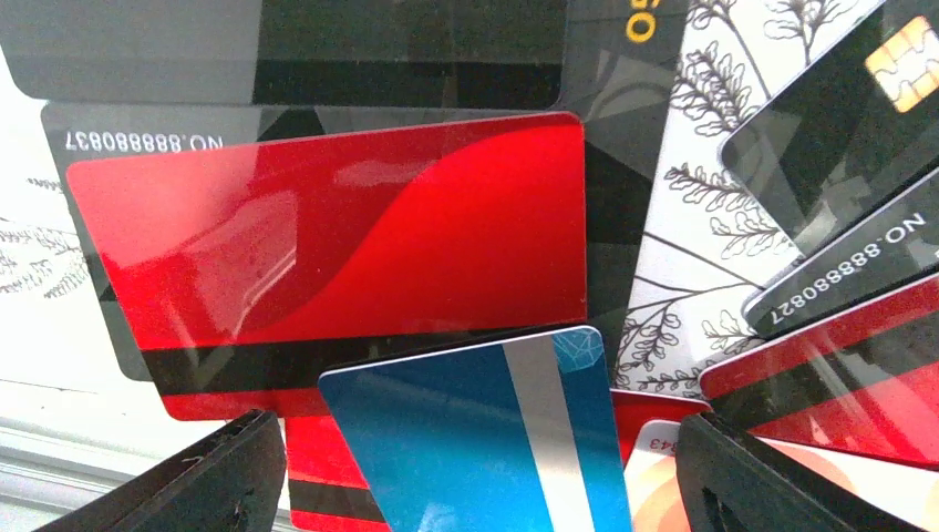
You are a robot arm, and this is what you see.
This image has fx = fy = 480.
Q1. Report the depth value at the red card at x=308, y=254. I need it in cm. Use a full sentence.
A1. In camera coordinates, the red card at x=308, y=254 has a depth of 8.4 cm.

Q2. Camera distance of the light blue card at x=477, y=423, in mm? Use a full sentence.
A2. Relative to the camera, the light blue card at x=477, y=423 sits at a depth of 95 mm.

